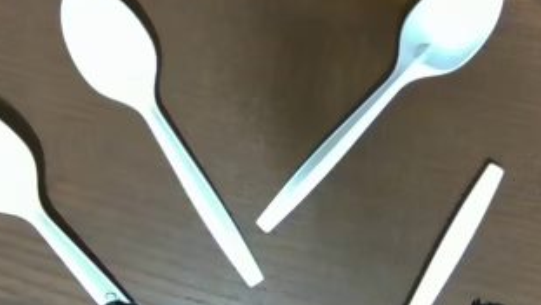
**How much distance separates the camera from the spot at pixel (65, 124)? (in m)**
0.287

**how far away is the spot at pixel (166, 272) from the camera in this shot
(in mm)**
279

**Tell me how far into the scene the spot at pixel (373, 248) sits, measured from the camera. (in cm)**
27.6

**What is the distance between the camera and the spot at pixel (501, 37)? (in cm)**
28.1

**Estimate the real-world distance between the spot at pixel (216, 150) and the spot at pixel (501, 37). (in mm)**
156

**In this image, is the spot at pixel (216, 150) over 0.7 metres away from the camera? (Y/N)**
N

